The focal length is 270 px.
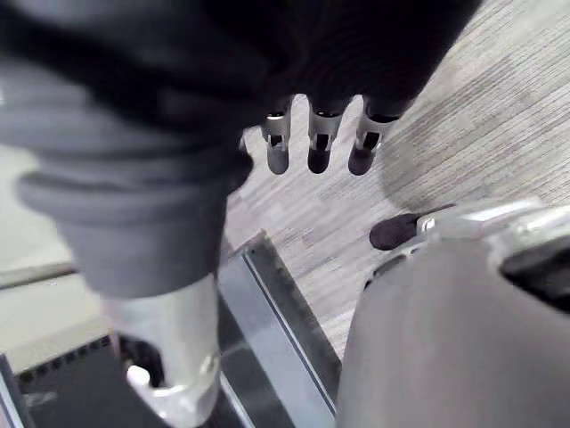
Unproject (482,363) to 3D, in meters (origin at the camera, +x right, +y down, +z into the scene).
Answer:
(0.060, 0.041, 0.079)

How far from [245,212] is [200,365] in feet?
2.152

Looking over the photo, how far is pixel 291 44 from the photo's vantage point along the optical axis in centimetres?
5.4

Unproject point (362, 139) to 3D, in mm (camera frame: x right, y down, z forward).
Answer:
(48, -47, 151)

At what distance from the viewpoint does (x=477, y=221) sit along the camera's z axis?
0.629ft

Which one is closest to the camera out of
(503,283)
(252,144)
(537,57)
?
(503,283)

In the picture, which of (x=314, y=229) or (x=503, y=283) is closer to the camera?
(x=503, y=283)

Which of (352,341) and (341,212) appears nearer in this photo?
(352,341)

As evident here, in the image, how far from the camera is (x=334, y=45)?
0.216 feet

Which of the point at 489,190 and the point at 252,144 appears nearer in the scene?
the point at 489,190

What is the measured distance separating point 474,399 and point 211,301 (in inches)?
3.00

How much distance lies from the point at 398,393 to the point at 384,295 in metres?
0.058

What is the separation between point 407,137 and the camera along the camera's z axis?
55.5 centimetres

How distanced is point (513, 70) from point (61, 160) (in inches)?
26.70

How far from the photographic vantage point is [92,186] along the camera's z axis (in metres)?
0.050

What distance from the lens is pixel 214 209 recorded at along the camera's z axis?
0.207 ft

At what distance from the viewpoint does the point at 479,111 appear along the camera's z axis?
0.502 meters

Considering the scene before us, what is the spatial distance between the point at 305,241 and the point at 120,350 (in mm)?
605

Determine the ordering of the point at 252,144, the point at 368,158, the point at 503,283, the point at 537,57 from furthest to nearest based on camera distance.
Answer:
the point at 252,144
the point at 537,57
the point at 368,158
the point at 503,283

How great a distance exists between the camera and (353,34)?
6.3 cm

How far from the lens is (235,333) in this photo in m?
0.599

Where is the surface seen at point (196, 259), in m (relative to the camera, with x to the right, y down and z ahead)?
(-0.020, 0.008, 0.067)

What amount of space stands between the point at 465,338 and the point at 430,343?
0.44 inches
